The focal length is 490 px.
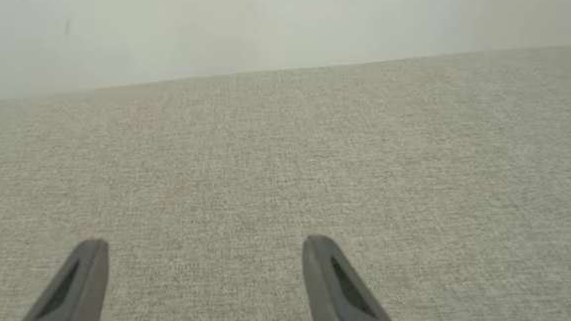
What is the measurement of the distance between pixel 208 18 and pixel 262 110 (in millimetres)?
256

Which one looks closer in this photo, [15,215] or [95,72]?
[15,215]

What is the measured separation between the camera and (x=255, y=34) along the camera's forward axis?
1.689ft

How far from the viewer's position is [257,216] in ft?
0.633

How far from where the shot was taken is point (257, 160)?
22.8 cm

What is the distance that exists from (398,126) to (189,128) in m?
0.107

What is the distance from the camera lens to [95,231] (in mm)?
184

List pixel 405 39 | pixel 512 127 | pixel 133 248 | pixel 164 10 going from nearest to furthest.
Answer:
1. pixel 133 248
2. pixel 512 127
3. pixel 164 10
4. pixel 405 39

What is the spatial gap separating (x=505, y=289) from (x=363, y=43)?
0.406 metres

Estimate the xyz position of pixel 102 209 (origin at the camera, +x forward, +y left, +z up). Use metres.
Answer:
(0.197, 0.076, -0.020)

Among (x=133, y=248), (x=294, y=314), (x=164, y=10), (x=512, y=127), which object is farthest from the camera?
(x=164, y=10)

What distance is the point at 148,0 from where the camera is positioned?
1.586ft

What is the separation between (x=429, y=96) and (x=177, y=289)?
0.194 meters

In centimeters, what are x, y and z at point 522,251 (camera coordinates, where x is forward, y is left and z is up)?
(17.8, -8.1, -3.2)

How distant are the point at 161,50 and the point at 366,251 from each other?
1.304ft

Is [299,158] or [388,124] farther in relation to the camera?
[388,124]

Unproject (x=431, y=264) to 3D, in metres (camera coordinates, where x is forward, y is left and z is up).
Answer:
(0.172, -0.049, -0.036)

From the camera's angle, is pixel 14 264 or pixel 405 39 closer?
pixel 14 264

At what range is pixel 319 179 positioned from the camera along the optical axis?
21.4 centimetres

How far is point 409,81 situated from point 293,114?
0.285 feet

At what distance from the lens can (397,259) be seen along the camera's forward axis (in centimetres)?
17.3

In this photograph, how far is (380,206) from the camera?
7.82 inches

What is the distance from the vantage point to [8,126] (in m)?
0.278
